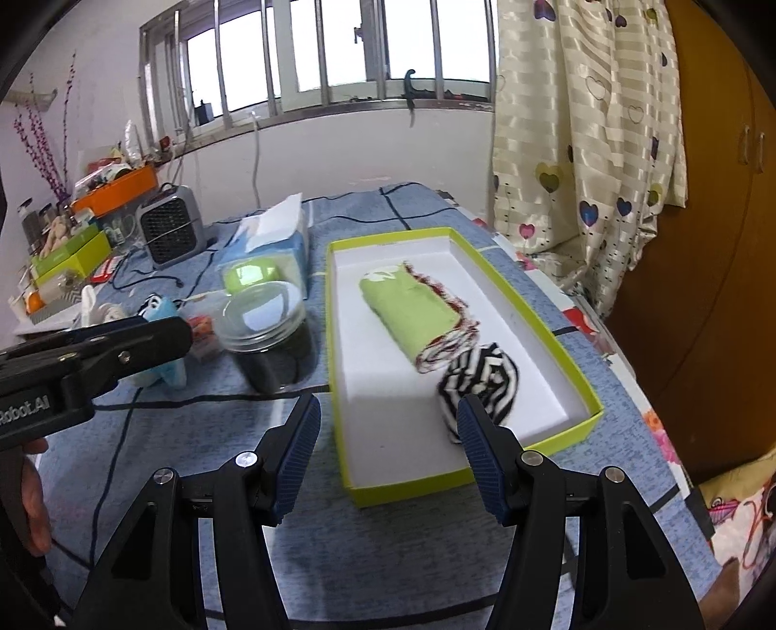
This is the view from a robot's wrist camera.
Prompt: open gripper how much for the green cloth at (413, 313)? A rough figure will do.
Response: ~0.04 metres

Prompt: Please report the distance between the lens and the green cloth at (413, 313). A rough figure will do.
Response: ~0.21 metres

